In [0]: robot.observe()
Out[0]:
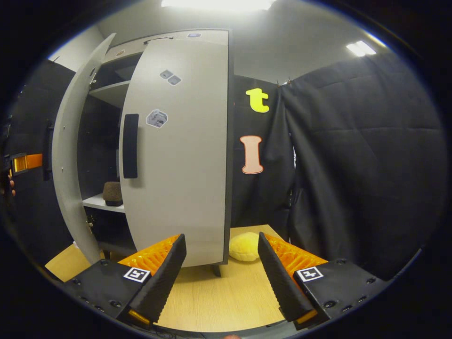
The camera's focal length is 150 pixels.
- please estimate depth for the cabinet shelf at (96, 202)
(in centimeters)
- About 36 cm.
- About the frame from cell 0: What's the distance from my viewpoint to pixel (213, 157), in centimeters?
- It's roughly 36 cm from the lens.
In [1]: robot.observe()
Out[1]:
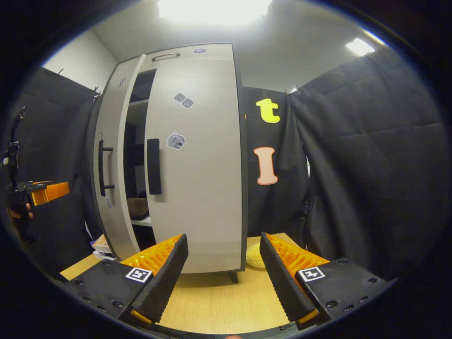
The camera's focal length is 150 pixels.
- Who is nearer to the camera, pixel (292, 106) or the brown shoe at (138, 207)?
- It looks like the brown shoe at (138, 207) is nearer.
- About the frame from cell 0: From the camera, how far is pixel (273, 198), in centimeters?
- Roughly 110 cm.
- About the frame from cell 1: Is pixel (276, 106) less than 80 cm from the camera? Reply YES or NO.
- NO
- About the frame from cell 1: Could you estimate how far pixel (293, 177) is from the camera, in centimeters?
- Estimated at 108 cm.
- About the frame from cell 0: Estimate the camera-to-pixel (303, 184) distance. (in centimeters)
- That's 97 cm.
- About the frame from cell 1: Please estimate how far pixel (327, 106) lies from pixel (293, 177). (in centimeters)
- About 67 cm.
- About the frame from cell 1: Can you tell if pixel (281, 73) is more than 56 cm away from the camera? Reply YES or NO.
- YES
